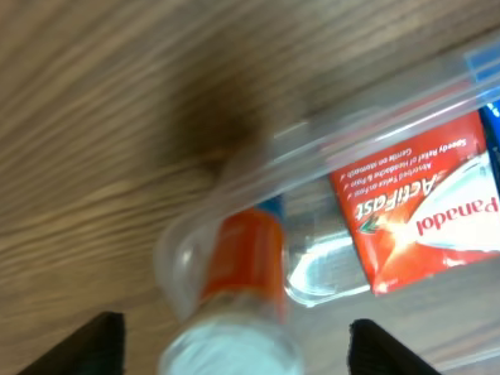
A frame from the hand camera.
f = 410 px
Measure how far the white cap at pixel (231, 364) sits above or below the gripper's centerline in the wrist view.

0.4 inches down

